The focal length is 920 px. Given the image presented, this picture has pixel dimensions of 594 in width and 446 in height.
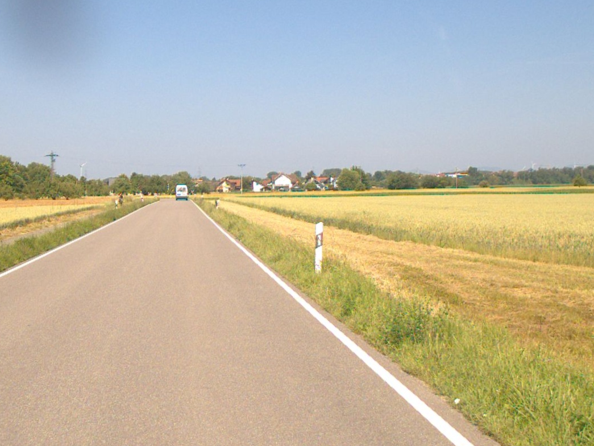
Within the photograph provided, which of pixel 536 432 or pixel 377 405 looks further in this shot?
pixel 377 405

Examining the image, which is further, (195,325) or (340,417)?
(195,325)

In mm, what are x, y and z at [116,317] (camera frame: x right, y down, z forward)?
(-2246, 1125, 11337)

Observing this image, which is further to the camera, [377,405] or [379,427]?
[377,405]

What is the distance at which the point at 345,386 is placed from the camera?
24.5ft

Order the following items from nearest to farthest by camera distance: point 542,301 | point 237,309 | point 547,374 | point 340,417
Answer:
point 340,417 < point 547,374 < point 237,309 < point 542,301

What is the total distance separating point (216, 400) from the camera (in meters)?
6.89

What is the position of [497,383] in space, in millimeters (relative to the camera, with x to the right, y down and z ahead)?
(1495, 1150, 7125)

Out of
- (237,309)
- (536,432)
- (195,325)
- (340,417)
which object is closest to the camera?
(536,432)

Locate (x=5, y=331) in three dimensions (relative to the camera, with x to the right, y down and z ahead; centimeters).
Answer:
(-339, 121, 1048)

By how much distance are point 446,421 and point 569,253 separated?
20841 millimetres

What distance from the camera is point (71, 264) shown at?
67.3 ft

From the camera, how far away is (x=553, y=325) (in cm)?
1562

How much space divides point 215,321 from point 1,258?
10.9 m

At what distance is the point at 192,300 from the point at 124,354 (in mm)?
4450

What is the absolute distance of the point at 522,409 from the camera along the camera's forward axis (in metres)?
6.52

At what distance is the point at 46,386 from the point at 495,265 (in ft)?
68.3

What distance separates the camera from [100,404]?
21.6ft

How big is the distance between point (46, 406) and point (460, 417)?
2.95 metres

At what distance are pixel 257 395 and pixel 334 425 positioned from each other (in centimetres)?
94

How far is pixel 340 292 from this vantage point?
515 inches

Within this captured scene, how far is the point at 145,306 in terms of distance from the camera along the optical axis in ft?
40.6

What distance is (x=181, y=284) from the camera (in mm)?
15505
